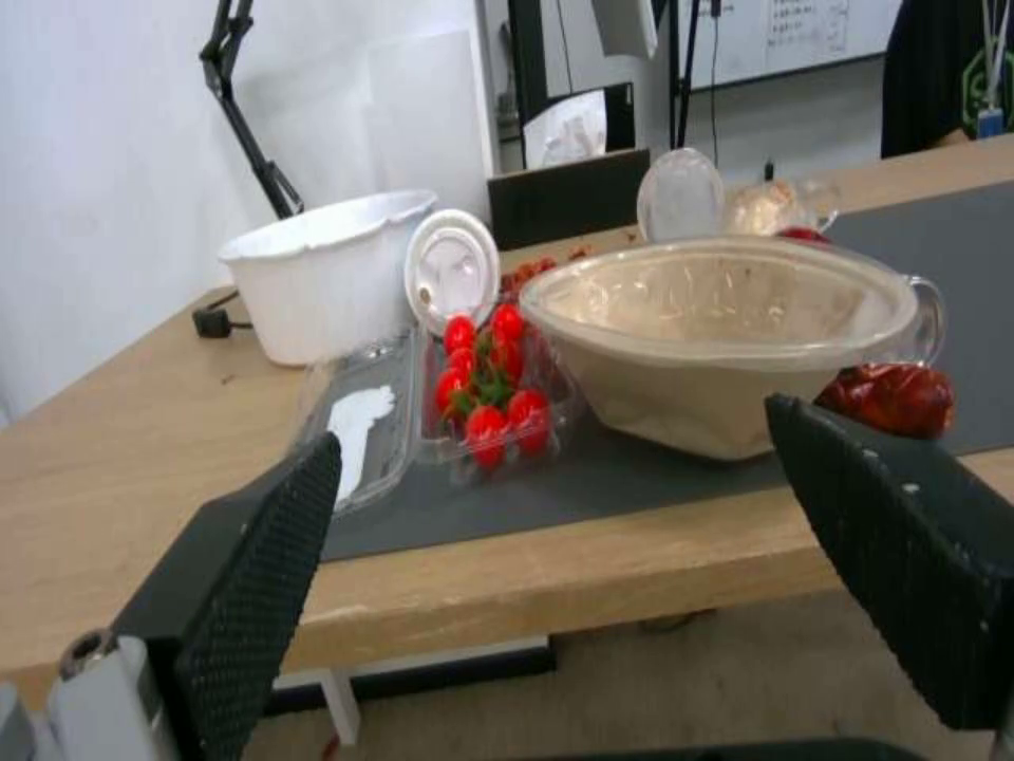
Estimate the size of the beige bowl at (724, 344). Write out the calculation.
Actual size ≈ 12.6 cm
Opposite edges: (710, 239), (741, 458)
Apparent size = sqrt((741 - 710)^2 + (458 - 239)^2) = 221 px
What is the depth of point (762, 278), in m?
0.31
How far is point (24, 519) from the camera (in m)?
0.36
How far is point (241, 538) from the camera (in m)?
0.08
